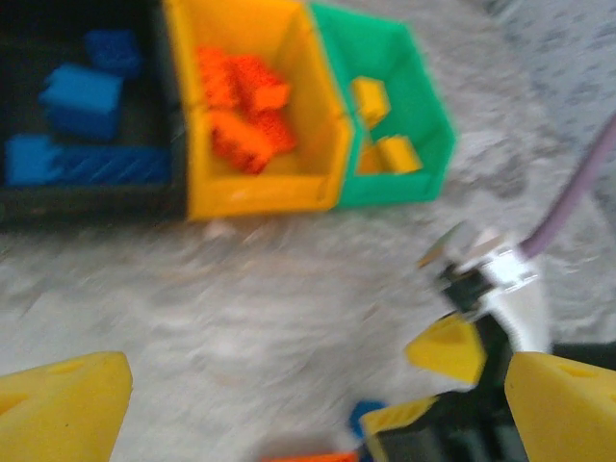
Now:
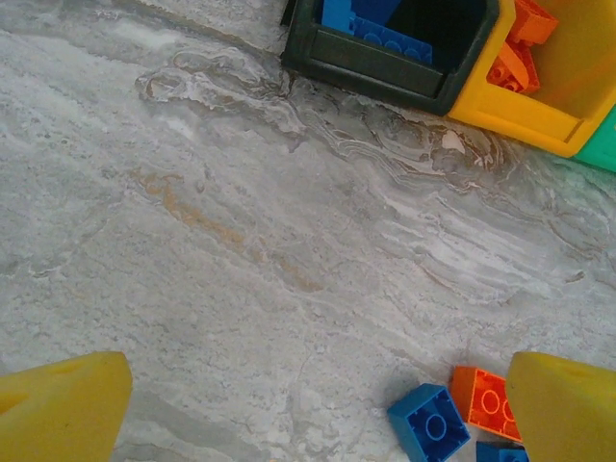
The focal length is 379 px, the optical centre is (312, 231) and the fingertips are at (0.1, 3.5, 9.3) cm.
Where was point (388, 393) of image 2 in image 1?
out of view
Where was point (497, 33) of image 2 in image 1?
[195, 143]
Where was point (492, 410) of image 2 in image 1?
out of view
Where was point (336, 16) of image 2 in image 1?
[27, 164]
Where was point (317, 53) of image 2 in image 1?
[14, 212]
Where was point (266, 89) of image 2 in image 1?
out of view
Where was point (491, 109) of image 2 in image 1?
[228, 199]
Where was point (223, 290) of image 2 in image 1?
out of view
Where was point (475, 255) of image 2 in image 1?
[264, 335]
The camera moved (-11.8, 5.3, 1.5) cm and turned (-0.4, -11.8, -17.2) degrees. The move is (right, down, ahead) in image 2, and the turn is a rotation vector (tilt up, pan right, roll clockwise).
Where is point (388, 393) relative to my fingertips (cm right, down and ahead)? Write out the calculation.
In image 1: out of view, so can't triangulate
Depth by eye ≈ 22.3 cm
Right of the camera = (x - centre x) · depth / focal length = (388 - 312) · 22.3 / 379 = 4.5 cm
Down from the camera = (y - centre y) · depth / focal length = (393 - 231) · 22.3 / 379 = 9.5 cm
Offset = (right, down, depth) - fingertips = (4.5, 9.5, 22.3) - (0.1, 3.5, 9.3) = (4.4, 6.0, 13.0) cm
Would closing now pinch that exact spot? no
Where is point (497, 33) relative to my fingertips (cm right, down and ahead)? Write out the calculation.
In image 1: (195, 143)
Lens distortion: small
Corrected for the turn = (195, 143) rotated by (0.4, 11.8, 17.2) degrees = (305, 125)
Disparity in x = 305 - 497 = -192 px
Pixels from centre = 305 - 312 = -7 px
Depth = (focal length · move right - pixels from centre · move ahead) / disparity = (379 · (-11.8) - (-7) · 1.5) / (-192) = (-4472.2 - (-10.5)) / (-192) = -4461.7 / (-192) = 23.2 cm
Right of the camera ≈ 11.5 cm
Down from the camera ≈ -12.3 cm
Offset = (right, down, depth) - fingertips = (11.5, -12.3, 23.2) - (0.1, 3.5, 9.3) = (11.4, -15.8, 13.9) cm
Would closing now pinch that exact spot? no
